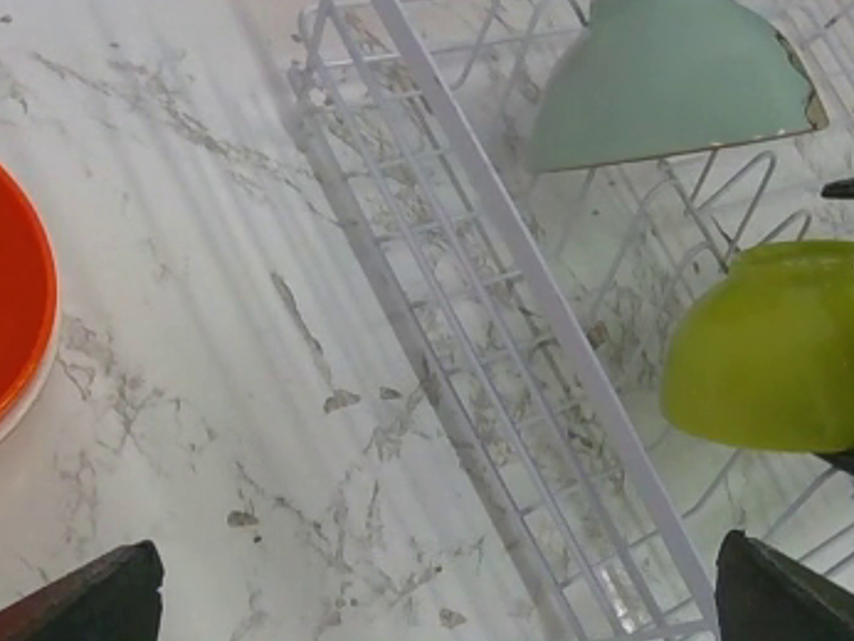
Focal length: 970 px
- Is less or more of the pale green bowl at (675, 70) found on the photo's right half than on its left half?
- more
- If one sentence says the pale green bowl at (675, 70) is not left of centre and another says the pale green bowl at (675, 70) is not right of centre, which sentence is wrong, the first or the second?
- the second
- Starting from the middle of the photo, should the arm slide right or left to touch the lime green bowl at (813, 351)?
- right
